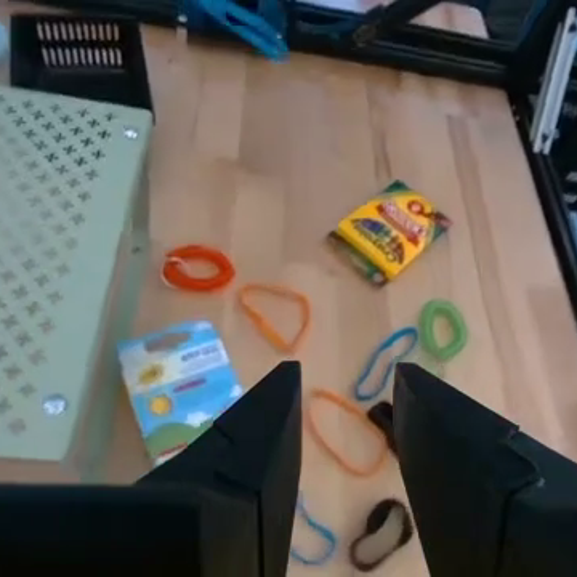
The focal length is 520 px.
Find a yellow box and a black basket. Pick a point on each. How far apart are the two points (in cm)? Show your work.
Yellow box: pixel (395, 225), depth ~ 48.1 cm
Black basket: pixel (77, 53), depth ~ 51.1 cm
Gap across the image ~ 35.4 cm
Depth gap = 51.1 - 48.1 = 3.0 cm
Straight-line distance = sqrt(gap across the image**2 + depth gap**2) = sqrt(35.4**2 + 3.0**2) = 35.5 cm
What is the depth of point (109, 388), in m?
0.368
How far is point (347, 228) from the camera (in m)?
0.470
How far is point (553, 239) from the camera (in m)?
0.539
